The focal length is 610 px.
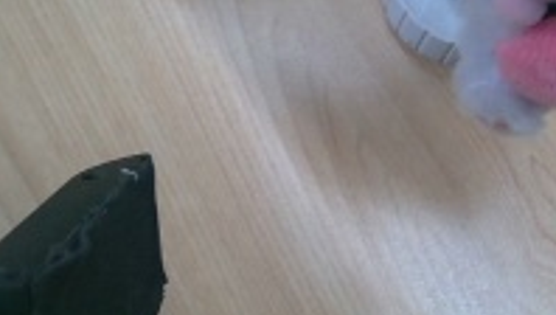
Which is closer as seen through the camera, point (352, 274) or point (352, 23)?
point (352, 274)

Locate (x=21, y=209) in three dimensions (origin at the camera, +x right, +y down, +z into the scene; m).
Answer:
(-0.083, 0.017, 0.208)

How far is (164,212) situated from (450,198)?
97 mm

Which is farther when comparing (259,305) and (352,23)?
(352,23)

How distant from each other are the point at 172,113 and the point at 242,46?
0.035m

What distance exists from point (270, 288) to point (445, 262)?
0.059 meters

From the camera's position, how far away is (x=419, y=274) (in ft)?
0.662

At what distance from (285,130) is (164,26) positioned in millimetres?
57

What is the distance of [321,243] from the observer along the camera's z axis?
205 millimetres

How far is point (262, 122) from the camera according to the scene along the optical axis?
0.703ft

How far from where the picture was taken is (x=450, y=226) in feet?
0.674

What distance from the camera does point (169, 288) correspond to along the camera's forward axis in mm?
201

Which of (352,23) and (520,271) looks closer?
(520,271)

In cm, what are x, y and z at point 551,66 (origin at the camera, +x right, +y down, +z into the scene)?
(5.6, -1.9, 11.9)

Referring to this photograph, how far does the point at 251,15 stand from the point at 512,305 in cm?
13.7

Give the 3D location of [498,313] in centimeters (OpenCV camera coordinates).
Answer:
(7.4, 5.2, 19.9)

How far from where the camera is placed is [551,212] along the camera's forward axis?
20.6cm

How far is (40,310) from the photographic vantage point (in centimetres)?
6.8

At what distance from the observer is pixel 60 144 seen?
213mm

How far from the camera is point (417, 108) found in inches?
8.47

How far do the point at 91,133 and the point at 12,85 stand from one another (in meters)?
0.032
